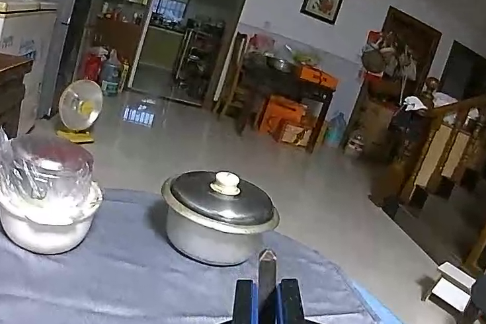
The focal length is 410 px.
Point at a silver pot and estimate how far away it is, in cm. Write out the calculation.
Position in the image: (218, 217)
Edges: (166, 218), (278, 218)
Apparent size = 278 - 166 = 112 px
Actual size ≈ 19.9 cm
Depth = focal length × actual size / apparent size = 410 × 19.9 / 112 = 72.8 cm
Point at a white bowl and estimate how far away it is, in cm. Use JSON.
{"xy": [45, 239], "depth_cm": 54.1}
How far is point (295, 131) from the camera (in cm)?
446.5
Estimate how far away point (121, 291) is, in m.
0.558
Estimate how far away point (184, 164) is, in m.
2.877
